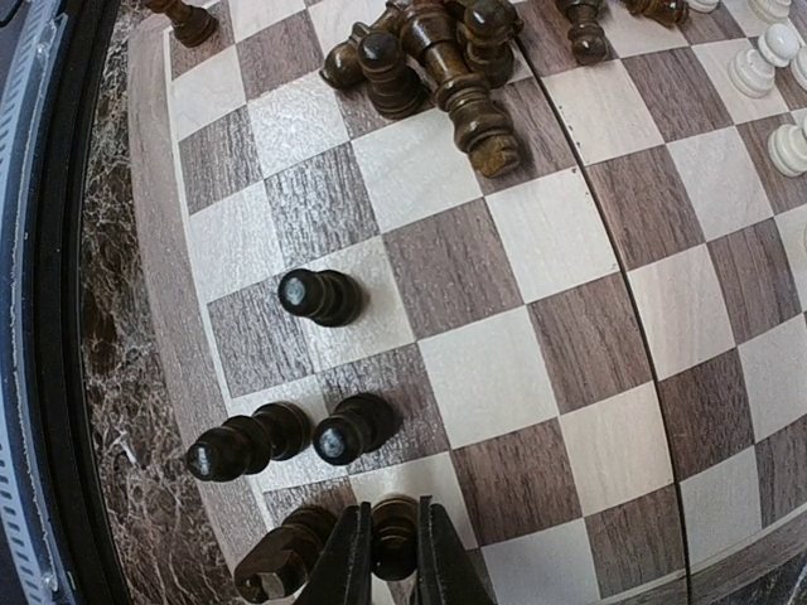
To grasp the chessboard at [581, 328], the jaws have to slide right.
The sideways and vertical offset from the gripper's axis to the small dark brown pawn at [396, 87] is 0.1 cm right and 9.4 cm up.
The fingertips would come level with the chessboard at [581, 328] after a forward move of 3.0 cm.
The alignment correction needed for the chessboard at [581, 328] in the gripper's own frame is 4.9 cm right and 3.6 cm up.
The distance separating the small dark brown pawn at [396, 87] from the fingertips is 11.0 cm.
